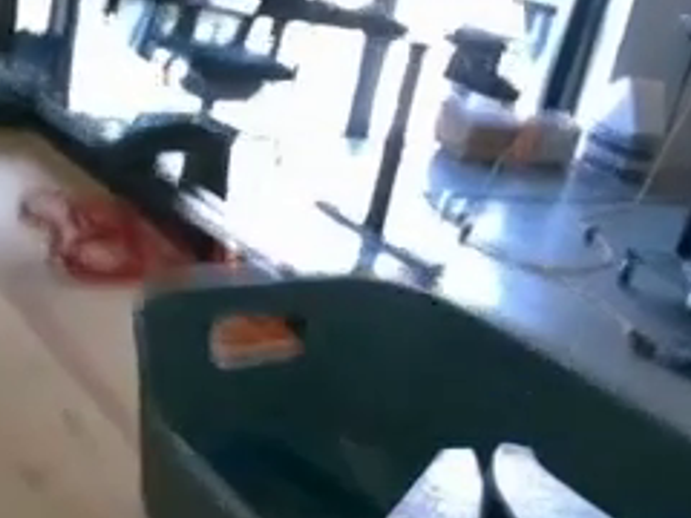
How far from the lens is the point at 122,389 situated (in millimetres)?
309

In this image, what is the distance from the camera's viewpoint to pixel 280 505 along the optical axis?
245 mm

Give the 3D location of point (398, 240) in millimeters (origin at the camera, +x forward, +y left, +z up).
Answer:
(3448, -202, 63)

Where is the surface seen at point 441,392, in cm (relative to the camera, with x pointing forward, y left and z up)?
(27.7, -2.9, -4.0)

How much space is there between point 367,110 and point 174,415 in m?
4.24

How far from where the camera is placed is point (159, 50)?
3.42 metres

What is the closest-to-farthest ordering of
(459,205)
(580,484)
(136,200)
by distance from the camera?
(580,484)
(136,200)
(459,205)

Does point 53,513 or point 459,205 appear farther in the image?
point 459,205

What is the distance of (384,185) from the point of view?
340.1 centimetres

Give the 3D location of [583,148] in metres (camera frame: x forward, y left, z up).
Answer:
(5.259, -1.345, 0.618)

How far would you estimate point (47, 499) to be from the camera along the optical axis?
0.25 meters

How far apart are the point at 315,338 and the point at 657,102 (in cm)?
530.7

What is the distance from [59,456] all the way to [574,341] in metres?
2.73

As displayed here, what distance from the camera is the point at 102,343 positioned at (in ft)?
1.10

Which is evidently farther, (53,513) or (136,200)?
(136,200)

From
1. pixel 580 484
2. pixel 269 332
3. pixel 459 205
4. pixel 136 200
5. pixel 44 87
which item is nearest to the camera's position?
pixel 580 484

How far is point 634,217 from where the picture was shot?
4597mm

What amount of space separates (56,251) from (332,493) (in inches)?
8.02

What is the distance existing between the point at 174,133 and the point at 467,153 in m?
4.36

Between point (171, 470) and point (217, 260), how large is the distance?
21.4cm

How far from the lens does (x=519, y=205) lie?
14.170 ft

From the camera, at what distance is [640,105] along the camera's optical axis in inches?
203.14

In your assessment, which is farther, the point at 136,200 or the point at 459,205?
the point at 459,205
